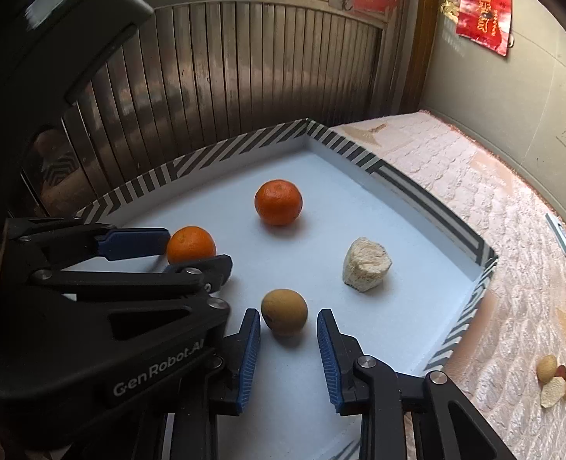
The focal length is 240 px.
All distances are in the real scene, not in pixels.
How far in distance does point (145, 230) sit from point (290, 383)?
12.8 centimetres

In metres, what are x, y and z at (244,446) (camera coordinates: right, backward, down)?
(-0.019, -0.079, 0.103)

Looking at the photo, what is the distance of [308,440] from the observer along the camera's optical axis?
0.082 metres

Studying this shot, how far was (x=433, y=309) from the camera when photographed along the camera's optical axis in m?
0.131

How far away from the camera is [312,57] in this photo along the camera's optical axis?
1.148ft

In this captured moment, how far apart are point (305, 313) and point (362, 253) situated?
0.056m

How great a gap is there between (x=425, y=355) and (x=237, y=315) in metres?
0.116

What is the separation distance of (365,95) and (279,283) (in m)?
0.560

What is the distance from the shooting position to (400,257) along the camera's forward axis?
0.527 feet

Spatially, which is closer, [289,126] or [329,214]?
[329,214]

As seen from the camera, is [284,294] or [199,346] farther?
[284,294]

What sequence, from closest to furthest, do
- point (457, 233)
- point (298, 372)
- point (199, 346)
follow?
point (199, 346) → point (298, 372) → point (457, 233)

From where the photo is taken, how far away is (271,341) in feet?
0.391

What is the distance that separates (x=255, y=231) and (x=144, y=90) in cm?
23.5

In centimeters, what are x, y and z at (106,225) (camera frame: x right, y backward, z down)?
(-10.4, -11.3, -0.6)

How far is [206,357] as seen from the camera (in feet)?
0.211

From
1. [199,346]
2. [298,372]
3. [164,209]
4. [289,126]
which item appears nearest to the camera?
[199,346]

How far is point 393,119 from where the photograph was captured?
383 millimetres

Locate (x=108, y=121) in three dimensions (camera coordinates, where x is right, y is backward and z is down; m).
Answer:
(-0.206, -0.209, -0.137)

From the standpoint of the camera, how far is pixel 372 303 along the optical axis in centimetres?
13.5

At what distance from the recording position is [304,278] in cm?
14.7

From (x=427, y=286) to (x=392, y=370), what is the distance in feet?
0.343

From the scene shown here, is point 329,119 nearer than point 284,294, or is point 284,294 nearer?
point 284,294
